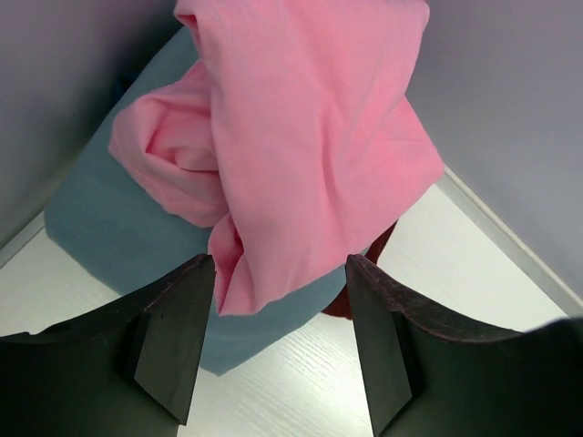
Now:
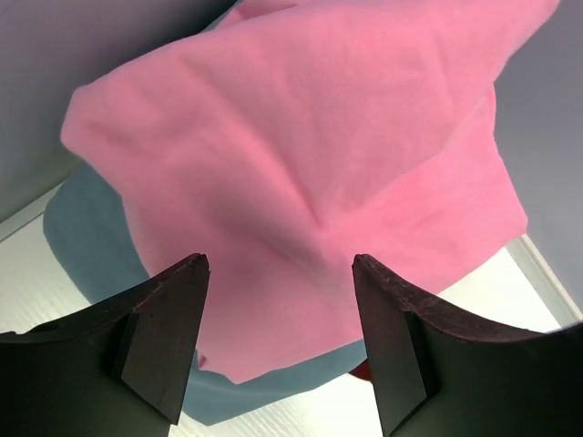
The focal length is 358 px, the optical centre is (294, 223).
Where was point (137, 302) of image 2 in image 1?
on the gripper
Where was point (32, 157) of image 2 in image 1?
[25, 177]
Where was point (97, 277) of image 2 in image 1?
[104, 262]
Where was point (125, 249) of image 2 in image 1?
[122, 236]
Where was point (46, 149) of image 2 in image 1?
[36, 168]
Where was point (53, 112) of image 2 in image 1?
[39, 132]
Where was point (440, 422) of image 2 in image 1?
on the gripper
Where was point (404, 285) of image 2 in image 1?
on the gripper
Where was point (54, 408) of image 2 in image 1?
on the gripper
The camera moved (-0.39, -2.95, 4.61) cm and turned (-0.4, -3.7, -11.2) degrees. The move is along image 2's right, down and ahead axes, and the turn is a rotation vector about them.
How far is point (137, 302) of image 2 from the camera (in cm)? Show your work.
In image 1: it moves with the camera, so can't triangulate
Estimated depth: about 9.4 cm
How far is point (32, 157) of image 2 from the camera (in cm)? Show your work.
In image 1: (25, 177)
Lens distortion: small
With the camera's turn undone = (25, 177) rotated by (0.4, 3.7, 11.2) degrees = (73, 129)
Disparity in x = 73 - 32 = 41 px
Pixels from centre = 73 - 294 = -221 px
Depth = (focal length * move right - pixels from centre * move ahead) / disparity = (358 * (-0.39) - (-221) * 4.61) / 41 = (-139.62 - (-1018.81)) / 41 = 879.19 / 41 = 21.4 cm
